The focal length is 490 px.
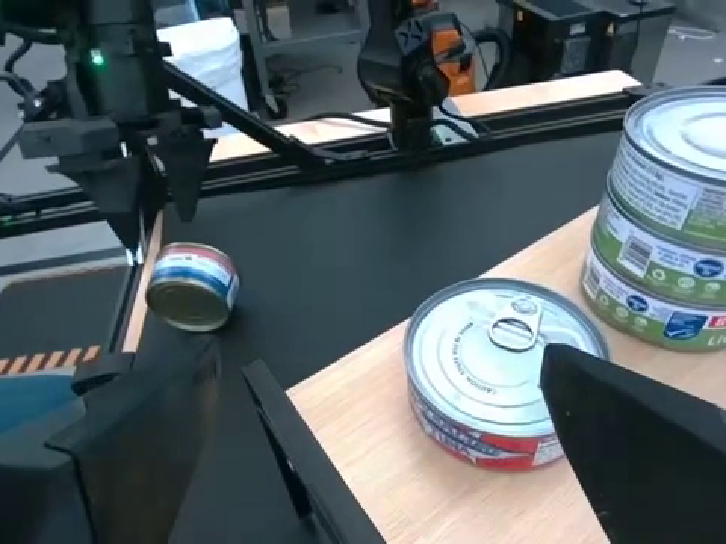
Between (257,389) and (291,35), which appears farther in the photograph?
(291,35)

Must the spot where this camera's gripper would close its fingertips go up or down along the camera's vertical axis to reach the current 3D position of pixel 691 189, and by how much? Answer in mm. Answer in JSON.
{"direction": "up", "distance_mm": 51}

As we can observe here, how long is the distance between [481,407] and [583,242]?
15.5 cm

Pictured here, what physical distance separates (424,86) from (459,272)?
9.85 inches

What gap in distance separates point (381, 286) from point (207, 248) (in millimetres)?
175

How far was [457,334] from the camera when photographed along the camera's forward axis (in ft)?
0.738

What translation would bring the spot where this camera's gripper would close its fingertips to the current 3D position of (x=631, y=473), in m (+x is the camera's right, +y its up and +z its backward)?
(0.039, -0.014, 0.029)

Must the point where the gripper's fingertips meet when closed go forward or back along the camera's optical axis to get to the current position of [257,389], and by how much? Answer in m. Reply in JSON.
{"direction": "forward", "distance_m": 0.099}

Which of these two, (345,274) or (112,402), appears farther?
(345,274)

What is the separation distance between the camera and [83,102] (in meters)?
0.340

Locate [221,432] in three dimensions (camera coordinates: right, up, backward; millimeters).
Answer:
(-117, -133, -395)

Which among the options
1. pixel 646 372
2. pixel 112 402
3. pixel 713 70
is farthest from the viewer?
pixel 713 70

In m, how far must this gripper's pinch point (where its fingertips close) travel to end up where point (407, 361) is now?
0.110

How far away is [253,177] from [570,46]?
1.940 metres

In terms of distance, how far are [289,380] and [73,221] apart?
1.404 feet

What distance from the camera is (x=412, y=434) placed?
223 millimetres

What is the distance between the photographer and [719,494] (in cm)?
6.6

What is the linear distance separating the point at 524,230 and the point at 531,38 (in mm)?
2004

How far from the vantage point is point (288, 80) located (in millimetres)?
3024

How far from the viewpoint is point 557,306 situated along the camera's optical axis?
232 mm

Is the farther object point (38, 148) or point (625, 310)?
point (38, 148)

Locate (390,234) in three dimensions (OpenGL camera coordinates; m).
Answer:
(0.031, 0.042, -0.557)

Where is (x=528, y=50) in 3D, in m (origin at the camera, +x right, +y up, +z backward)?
(0.740, 0.996, -2.227)

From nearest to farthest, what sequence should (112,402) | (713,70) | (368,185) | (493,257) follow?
(112,402) < (493,257) < (368,185) < (713,70)

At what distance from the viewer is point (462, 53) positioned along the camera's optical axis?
2099mm

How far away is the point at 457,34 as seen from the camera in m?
2.119

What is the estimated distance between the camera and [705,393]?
0.743 feet
